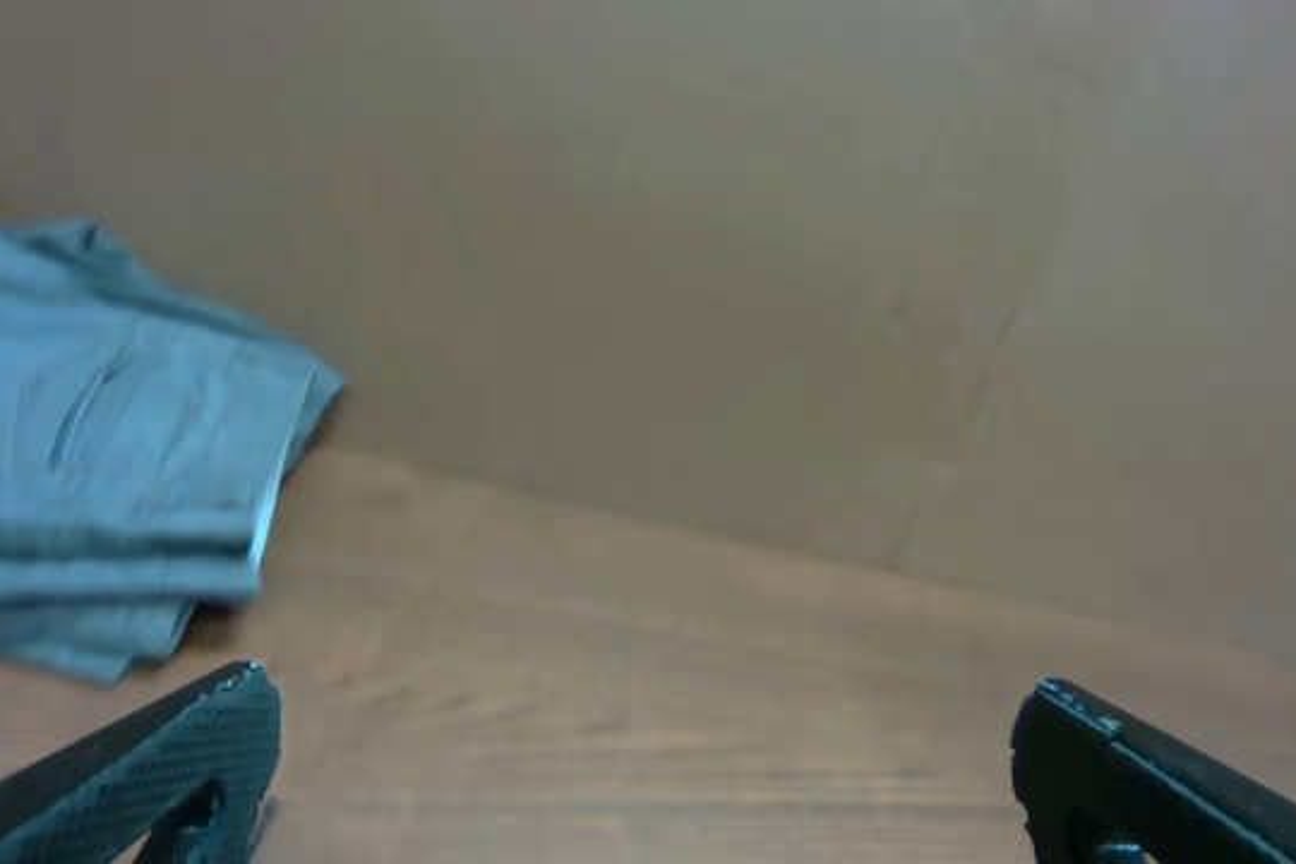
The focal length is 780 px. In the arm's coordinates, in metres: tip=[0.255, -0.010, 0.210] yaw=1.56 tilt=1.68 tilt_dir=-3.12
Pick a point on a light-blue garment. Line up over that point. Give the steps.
Light-blue garment: pixel (104, 409)
Spot straight below the gripper: below the image
Offset right in the image ≈ -0.257 m
Offset up in the image ≈ 0.311 m
Image right, in the arm's axes = (cos(yaw), sin(yaw)) = (cos(1.56), sin(1.56)) = (0.011, 1.000)
Image up, in the arm's axes = (-sin(yaw), cos(yaw)) = (-1.000, 0.011)
Move = offset right * image right + offset up * image up = -0.257 * (0.011, 1.000) + 0.311 * (-1.000, 0.011) = (-0.314, -0.254) m
Target = tip + move = (0.255, -0.010) + (-0.314, -0.254) = (-0.059, -0.264) m
Distance to move = sqrt((-0.314)^2 + (-0.254)^2) = 0.404 m
Already lined up (within 0.02 m)? 0.404 >= 0.02, so no
